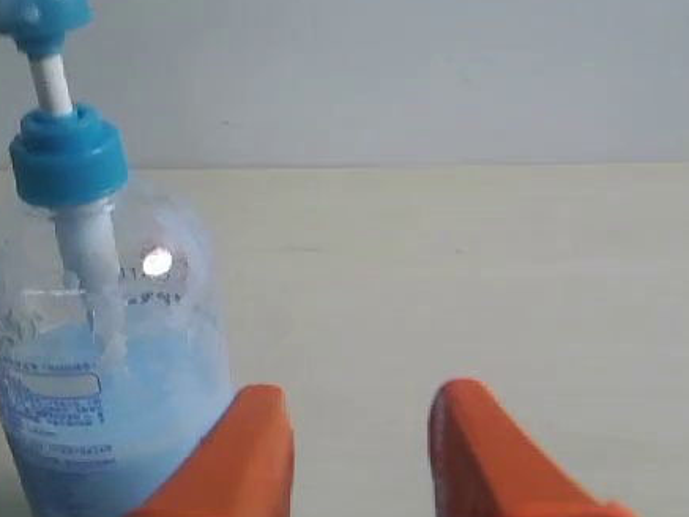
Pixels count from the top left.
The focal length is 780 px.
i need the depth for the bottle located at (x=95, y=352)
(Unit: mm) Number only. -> 254
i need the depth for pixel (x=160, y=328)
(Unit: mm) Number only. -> 254
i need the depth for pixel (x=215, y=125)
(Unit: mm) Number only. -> 690
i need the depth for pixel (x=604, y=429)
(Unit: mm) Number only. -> 431
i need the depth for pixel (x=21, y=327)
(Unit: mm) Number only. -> 252
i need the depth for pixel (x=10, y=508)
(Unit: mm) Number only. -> 401
